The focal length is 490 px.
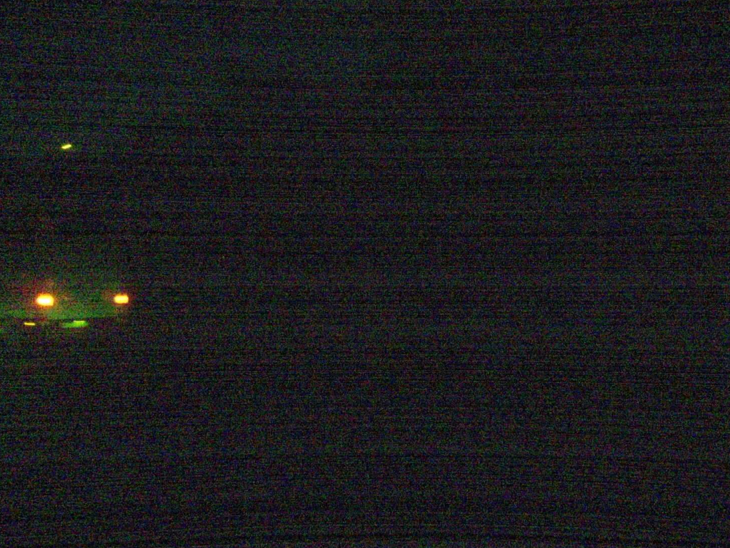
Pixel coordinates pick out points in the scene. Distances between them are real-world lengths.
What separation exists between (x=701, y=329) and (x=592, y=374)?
5.58 meters

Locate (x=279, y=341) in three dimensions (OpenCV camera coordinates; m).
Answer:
(-2.44, 1.89, 14.49)

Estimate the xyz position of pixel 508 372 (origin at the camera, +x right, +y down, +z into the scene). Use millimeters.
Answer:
(2645, 1744, 8874)

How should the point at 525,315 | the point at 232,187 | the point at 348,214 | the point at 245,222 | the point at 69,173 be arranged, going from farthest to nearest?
the point at 69,173, the point at 232,187, the point at 245,222, the point at 348,214, the point at 525,315

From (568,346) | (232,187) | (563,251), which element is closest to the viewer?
(568,346)

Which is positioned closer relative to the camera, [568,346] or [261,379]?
[261,379]

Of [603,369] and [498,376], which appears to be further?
[603,369]

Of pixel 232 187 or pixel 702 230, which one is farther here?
pixel 232 187

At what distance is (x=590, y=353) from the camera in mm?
10646

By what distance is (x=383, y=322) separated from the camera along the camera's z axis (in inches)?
627

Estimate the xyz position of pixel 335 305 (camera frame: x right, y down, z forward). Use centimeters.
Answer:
(-117, 121, 1999)

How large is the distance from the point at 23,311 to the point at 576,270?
15665mm

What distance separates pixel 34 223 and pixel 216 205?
741 inches

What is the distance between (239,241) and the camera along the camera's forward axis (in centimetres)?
2543

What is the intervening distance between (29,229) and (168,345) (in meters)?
28.7

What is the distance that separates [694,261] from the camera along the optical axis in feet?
44.5

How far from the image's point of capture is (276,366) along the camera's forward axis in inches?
389

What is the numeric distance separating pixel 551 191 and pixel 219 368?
1271 centimetres

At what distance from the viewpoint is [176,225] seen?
28598mm

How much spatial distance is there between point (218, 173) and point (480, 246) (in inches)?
850

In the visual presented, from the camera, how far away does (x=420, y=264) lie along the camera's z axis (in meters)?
21.2

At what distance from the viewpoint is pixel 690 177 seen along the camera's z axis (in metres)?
13.4

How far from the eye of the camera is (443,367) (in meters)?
9.59
